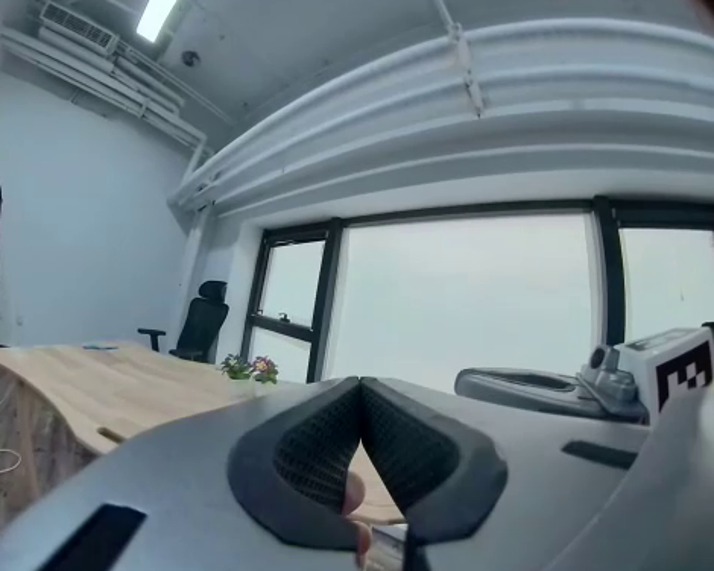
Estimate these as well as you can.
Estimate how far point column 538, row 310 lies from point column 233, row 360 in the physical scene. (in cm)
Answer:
142.3
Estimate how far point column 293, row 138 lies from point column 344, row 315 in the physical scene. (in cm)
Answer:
120.4
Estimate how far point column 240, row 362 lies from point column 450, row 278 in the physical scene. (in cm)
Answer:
115.6
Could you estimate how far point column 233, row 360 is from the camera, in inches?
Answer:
29.2
